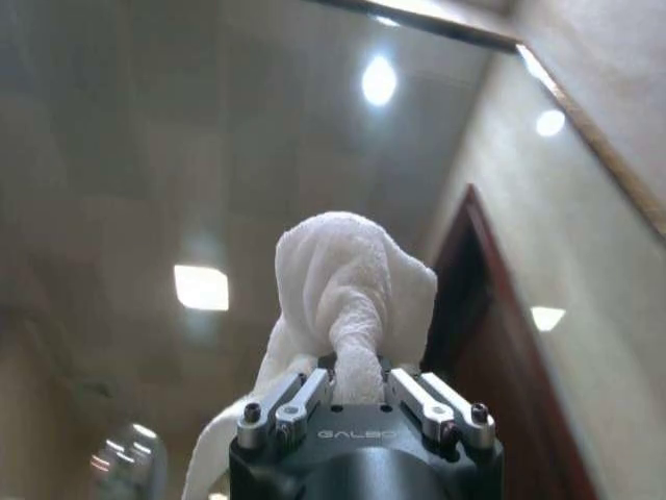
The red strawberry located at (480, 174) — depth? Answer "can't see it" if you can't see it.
can't see it
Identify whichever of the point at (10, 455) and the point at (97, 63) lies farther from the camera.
the point at (10, 455)
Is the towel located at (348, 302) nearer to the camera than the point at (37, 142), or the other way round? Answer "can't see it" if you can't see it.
the towel located at (348, 302)
